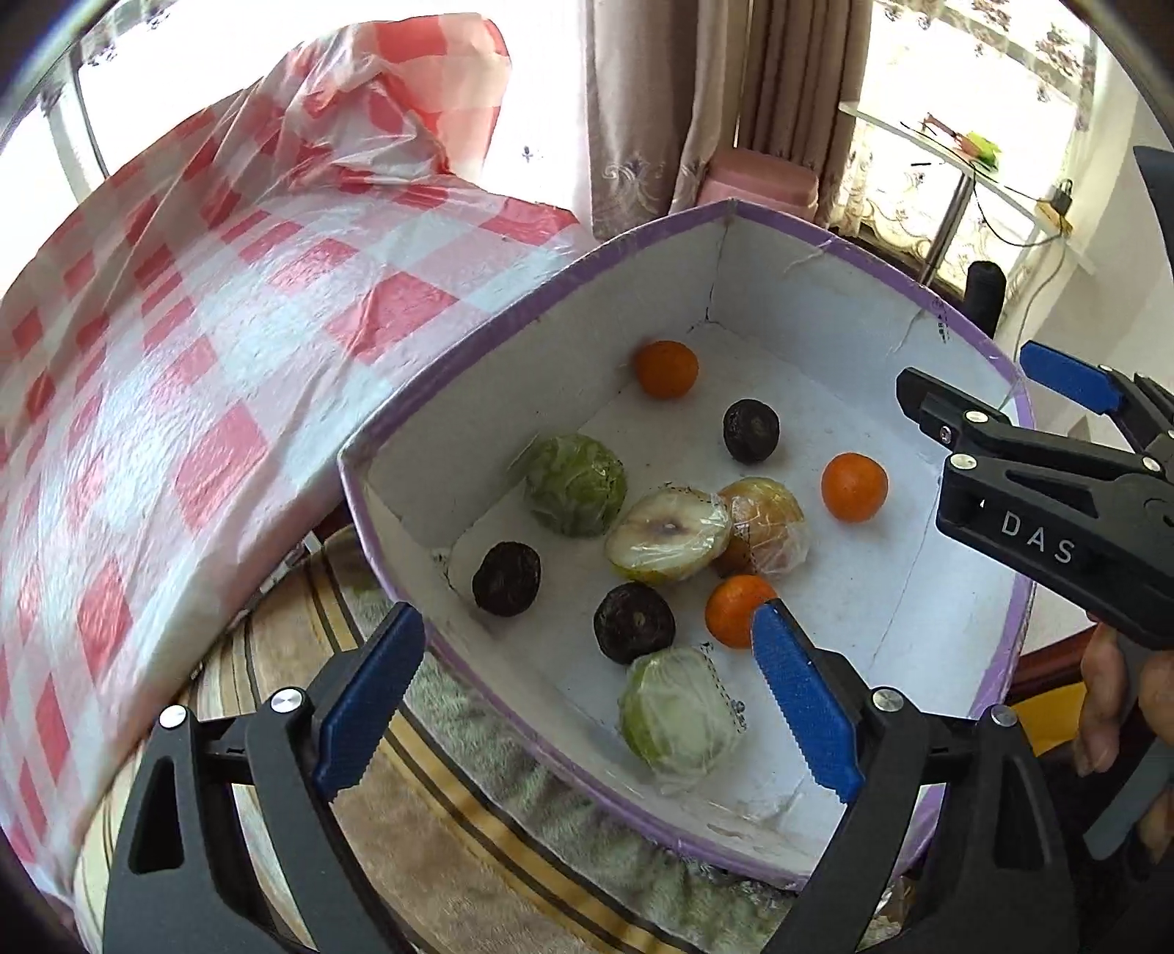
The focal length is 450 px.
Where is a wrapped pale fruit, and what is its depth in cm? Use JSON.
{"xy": [666, 533], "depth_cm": 22.4}
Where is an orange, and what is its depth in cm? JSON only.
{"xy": [852, 486], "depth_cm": 23.6}
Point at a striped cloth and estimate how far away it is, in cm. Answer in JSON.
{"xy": [441, 842], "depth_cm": 9.0}
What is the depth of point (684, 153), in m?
0.811
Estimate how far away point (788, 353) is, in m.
0.322
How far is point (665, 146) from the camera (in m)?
0.813
